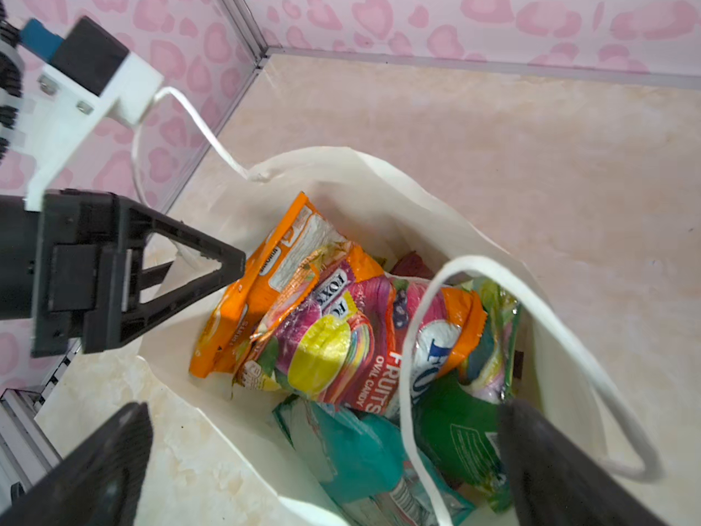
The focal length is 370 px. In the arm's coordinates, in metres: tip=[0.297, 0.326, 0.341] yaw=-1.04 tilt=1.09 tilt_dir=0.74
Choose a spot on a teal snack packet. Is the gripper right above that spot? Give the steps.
Teal snack packet: pixel (348, 447)
Spot straight below the gripper: (423, 453)
Offset right in the picture ≈ -0.047 m
Offset up in the picture ≈ 0.003 m
Picture right, in the arm's axes = (cos(yaw), sin(yaw)) = (cos(-1.04), sin(-1.04)) = (0.506, -0.862)
Picture up, in the arm's axes = (-sin(yaw), cos(yaw)) = (0.862, 0.506)
Move = offset right * picture right + offset up * picture up = -0.047 * (0.506, -0.862) + 0.003 * (0.862, 0.506) = (-0.021, 0.042) m
Target = tip + move = (0.297, 0.326) + (-0.021, 0.042) = (0.276, 0.368) m
Length of the move = sqrt((-0.021)^2 + 0.042^2) = 0.047 m
Lined up (within 0.02 m)? 0.047 >= 0.02, so no
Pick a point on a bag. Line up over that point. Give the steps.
Bag: pixel (249, 205)
Spot straight below the gripper: (423, 453)
Offset right in the picture ≈ -0.089 m
Offset up in the picture ≈ 0.143 m
Picture right, in the arm's axes = (cos(yaw), sin(yaw)) = (cos(-1.04), sin(-1.04)) = (0.506, -0.862)
Picture up, in the arm's axes = (-sin(yaw), cos(yaw)) = (0.862, 0.506)
Move = offset right * picture right + offset up * picture up = -0.089 * (0.506, -0.862) + 0.143 * (0.862, 0.506) = (0.078, 0.149) m
Target = tip + move = (0.297, 0.326) + (0.078, 0.149) = (0.375, 0.475) m
Length of the move = sqrt(0.078^2 + 0.149^2) = 0.168 m
Lined up to begin with (within 0.02 m)? 0.168 >= 0.02, so no
